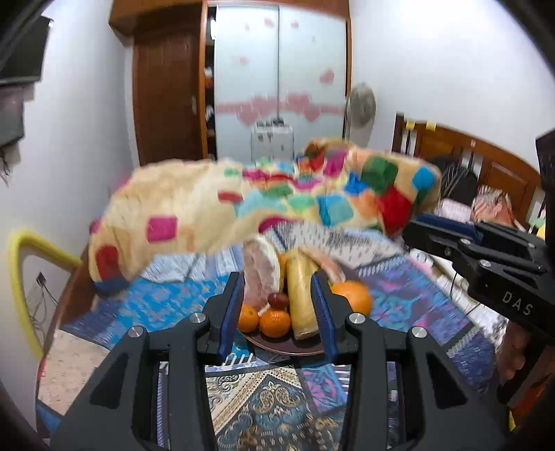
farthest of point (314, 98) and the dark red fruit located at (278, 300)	Point (314, 98).
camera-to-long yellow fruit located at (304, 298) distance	22.9 cm.
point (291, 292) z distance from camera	24.0 cm.
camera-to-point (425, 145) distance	120.0 cm.
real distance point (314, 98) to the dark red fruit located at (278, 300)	216.6 cm.
